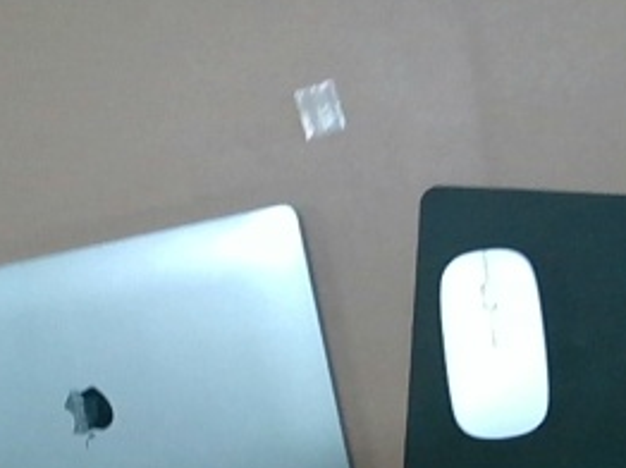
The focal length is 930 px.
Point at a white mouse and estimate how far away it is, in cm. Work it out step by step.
Pixel: (491, 294)
Edge pixels: (484, 248), (503, 439)
Span in pixels = √((503 - 484)² + (439 - 248)²) = 192 px
Actual span ≈ 11.5 cm
Distance from the camera = focal length · actual span / span in pixels = 930 · 11.5 / 192 = 55.7 cm
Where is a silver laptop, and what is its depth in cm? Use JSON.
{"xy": [96, 414], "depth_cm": 57.9}
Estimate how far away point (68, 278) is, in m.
0.571
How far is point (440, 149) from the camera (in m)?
0.547
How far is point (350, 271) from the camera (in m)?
0.562
